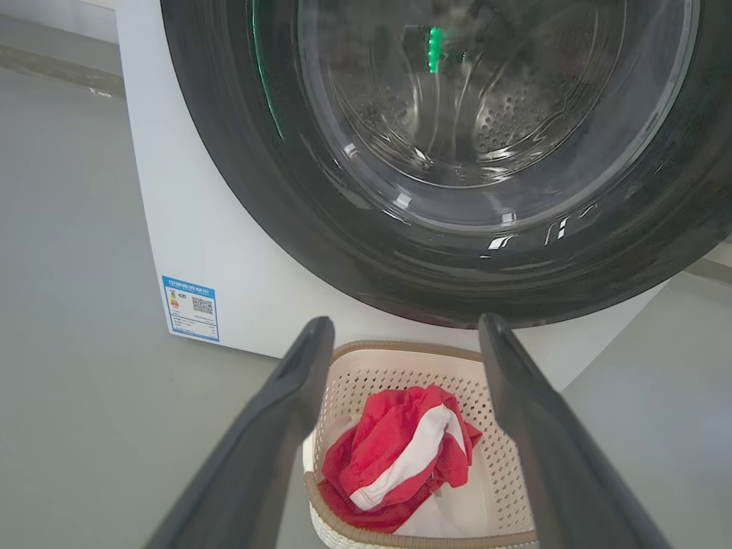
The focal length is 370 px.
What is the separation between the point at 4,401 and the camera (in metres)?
0.440

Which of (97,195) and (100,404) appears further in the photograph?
(97,195)

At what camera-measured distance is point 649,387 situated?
74.9 cm

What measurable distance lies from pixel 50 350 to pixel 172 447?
8.30 inches

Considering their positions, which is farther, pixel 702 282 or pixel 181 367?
pixel 702 282

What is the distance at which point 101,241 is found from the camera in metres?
0.645

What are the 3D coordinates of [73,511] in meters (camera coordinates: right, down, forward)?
(-0.301, 0.244, 0.383)

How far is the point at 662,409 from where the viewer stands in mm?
713

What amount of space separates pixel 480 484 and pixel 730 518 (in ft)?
1.738

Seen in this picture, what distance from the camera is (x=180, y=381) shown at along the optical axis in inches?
20.08

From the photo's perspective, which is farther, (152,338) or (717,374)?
(717,374)

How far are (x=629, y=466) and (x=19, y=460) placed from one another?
87.0 cm

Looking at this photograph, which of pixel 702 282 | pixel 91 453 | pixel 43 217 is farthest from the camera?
pixel 702 282

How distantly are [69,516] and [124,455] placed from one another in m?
0.072

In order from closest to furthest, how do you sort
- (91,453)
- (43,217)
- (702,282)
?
(91,453)
(43,217)
(702,282)

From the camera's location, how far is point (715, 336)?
992mm

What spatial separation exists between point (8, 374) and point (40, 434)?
0.096 meters

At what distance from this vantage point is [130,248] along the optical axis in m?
0.648

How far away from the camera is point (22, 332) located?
50.3cm

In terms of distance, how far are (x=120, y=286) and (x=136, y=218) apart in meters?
0.163

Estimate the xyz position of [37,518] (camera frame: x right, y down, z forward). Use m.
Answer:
(-0.329, 0.244, 0.371)

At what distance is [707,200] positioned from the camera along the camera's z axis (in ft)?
0.971

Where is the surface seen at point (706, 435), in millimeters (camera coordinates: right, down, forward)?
(741, 350, 692)
